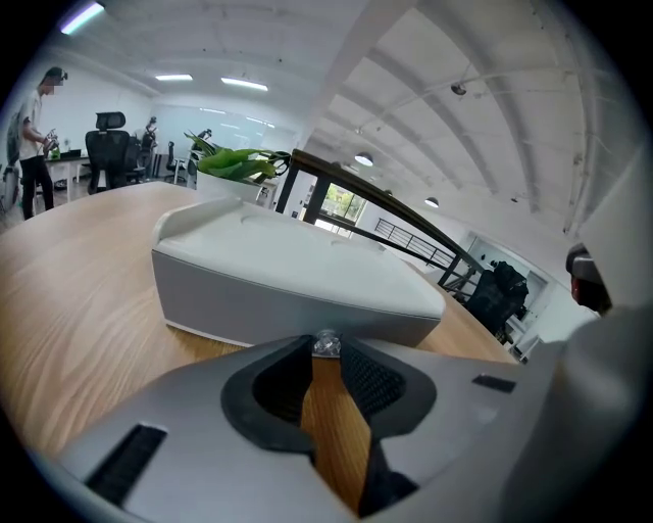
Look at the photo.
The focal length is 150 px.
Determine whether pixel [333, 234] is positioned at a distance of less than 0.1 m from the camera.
No

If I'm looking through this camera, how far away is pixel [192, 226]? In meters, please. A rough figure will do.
0.08 m

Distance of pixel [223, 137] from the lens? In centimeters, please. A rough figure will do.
325 cm

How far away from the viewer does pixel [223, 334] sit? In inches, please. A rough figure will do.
4 in

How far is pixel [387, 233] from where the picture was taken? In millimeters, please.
6545 mm

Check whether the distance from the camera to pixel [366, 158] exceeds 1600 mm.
Yes

